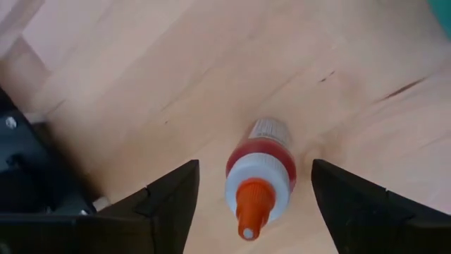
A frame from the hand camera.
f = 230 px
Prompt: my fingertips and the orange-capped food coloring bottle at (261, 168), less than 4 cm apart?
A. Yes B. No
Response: A

